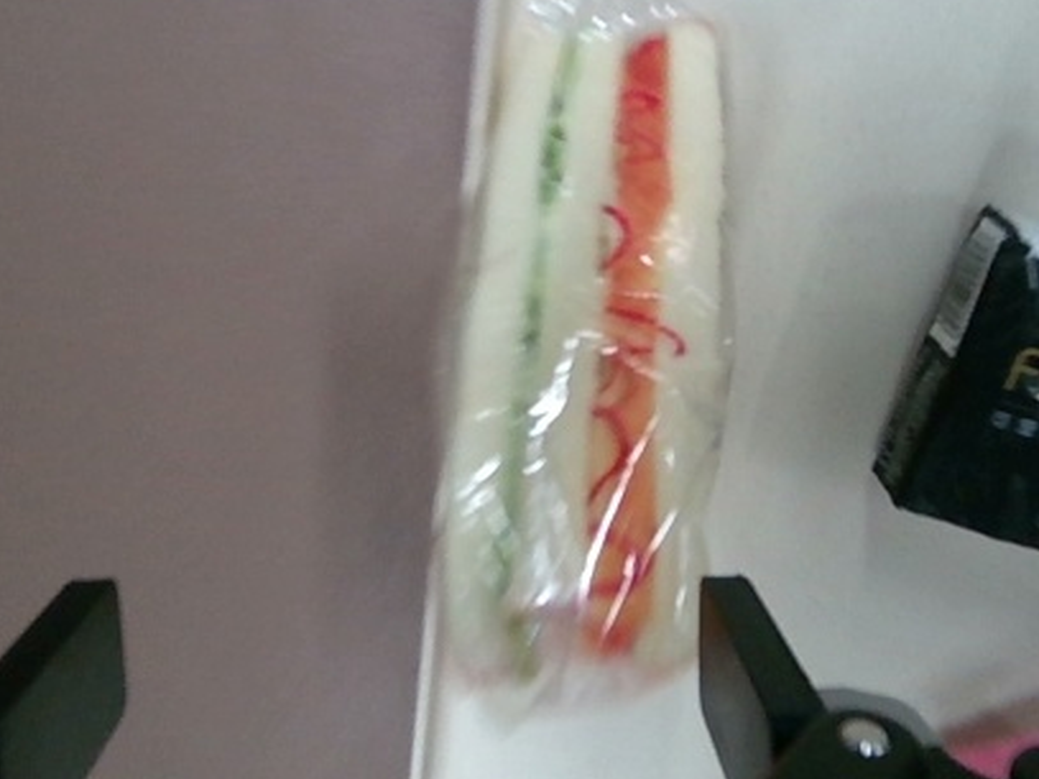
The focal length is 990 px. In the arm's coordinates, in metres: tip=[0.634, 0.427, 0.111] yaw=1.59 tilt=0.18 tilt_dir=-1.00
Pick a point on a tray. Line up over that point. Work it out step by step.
Tray: at (853, 19)
Going straight down, the gripper lands at: (496, 389)
Offset right in the image ≈ 0.084 m
Offset up in the image ≈ 0.086 m
Image right, in the arm's axes = (cos(yaw), sin(yaw)) = (cos(1.59), sin(1.59)) = (-0.019, 1.000)
Image up, in the arm's axes = (-sin(yaw), cos(yaw)) = (-1.000, -0.019)
Move = offset right × image right + offset up × image up = 0.084 × (-0.019, 1.000) + 0.086 × (-1.000, -0.019) = (-0.088, 0.082) m
Target = tip + move = (0.634, 0.427) + (-0.088, 0.082) = (0.546, 0.509) m
Length of the move = √((-0.088)² + 0.082²) = 0.120 m
Lined up before the move (within 0.02 m)? 0.120 ≥ 0.02, so no
